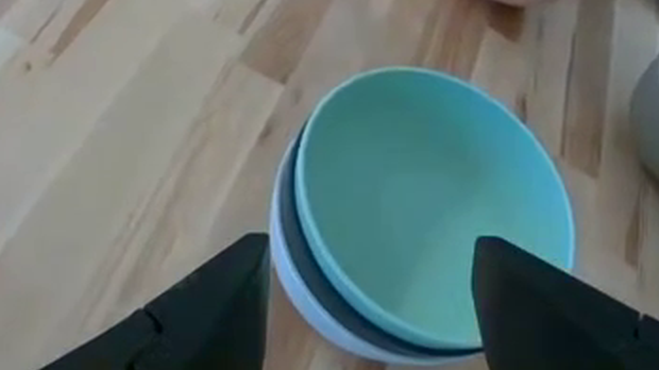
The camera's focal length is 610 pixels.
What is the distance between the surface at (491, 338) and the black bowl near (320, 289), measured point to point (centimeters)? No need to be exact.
approx 19 centimeters
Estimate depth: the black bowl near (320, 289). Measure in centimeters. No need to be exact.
Somewhere near 28 centimeters.
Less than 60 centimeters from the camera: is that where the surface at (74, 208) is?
Yep.
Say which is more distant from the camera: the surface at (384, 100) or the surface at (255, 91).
the surface at (255, 91)
